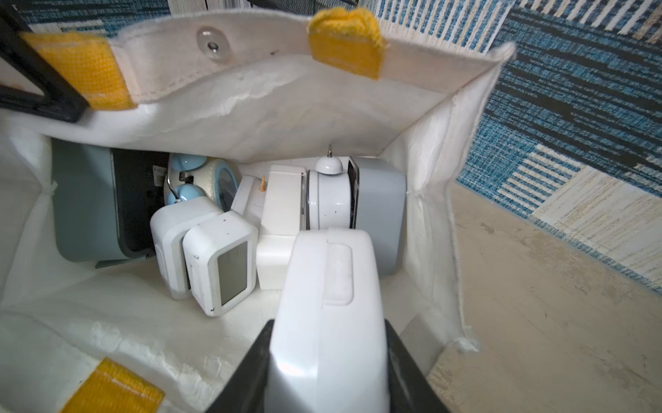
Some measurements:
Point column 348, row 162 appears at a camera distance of 233 millimeters.
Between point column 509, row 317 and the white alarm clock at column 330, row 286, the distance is 319 millimeters.
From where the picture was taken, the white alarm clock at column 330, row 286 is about 103 millimeters away.
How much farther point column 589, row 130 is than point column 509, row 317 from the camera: 48 millimeters.
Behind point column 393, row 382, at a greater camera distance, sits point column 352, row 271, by 36 millimeters.
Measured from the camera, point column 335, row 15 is 99 millimeters away.
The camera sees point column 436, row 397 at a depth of 60 millimeters.
